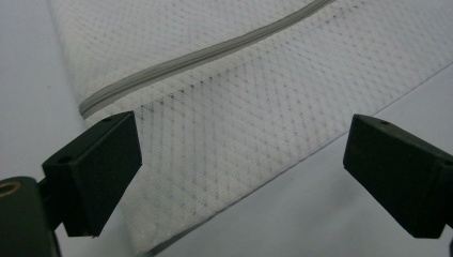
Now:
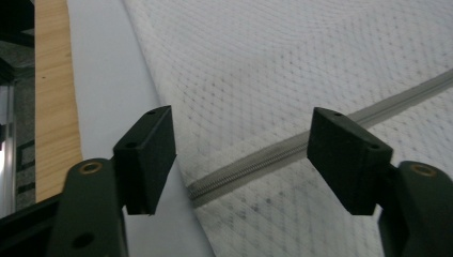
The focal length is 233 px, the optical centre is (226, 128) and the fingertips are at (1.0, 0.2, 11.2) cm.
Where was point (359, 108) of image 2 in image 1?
[232, 37]
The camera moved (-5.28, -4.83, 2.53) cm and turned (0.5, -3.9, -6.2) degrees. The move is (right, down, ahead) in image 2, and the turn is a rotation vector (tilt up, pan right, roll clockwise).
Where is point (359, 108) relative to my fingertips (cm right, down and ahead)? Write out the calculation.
Same point in image 1: (232, 37)
Lens distortion: small
Without the rotation = (232, 37) rotated by (-0.5, 3.9, 6.2) degrees = (258, 41)
Disparity in x = 258 - 359 = -101 px
Pixels from centre = 258 - 226 = 32 px
Depth = (focal length · move right - pixels from centre · move ahead) / disparity = (233 · (-5.28) - 32 · 2.53) / (-101) = (-1230.24 - 80.96) / (-101) = -1311.2 / (-101) = 13.0 cm
Right of the camera = (x - centre x) · depth / focal length = (359 - 226) · 13.0 / 233 = 7.4 cm
Down from the camera = (y - centre y) · depth / focal length = (108 - 128) · 13.0 / 233 = -1.1 cm
From the fingertips = (right, down, depth) - fingertips = (7.4, -1.1, 13.0) - (1.0, 0.2, 11.2) = (6.4, -1.3, 1.8) cm
Between the fingers? no
